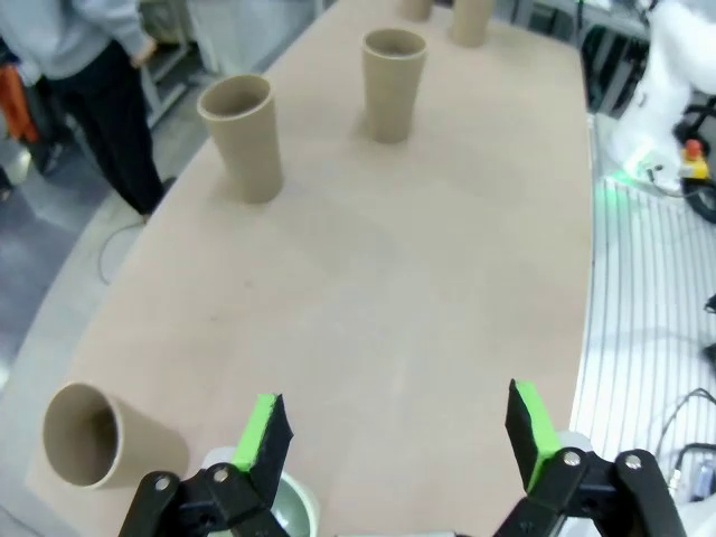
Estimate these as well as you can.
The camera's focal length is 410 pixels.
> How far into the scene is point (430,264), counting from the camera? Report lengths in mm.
493mm
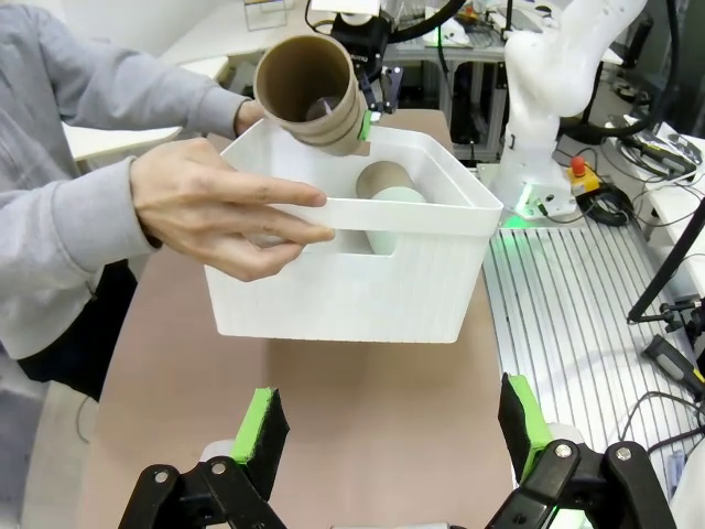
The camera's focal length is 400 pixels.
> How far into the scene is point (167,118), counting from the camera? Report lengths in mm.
531mm
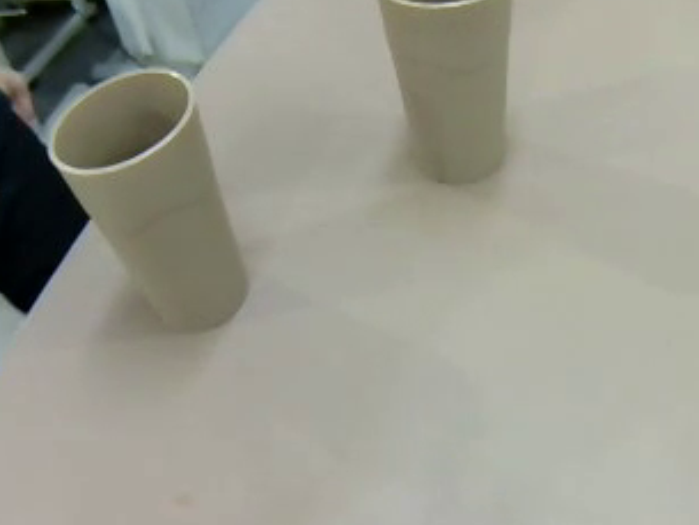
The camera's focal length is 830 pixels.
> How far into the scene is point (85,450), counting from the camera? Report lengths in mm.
509mm
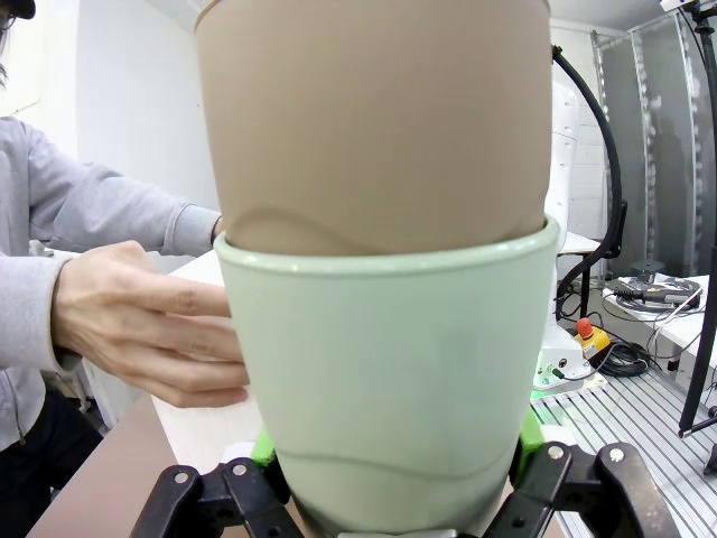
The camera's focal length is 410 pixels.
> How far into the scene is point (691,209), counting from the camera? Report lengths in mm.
2360mm
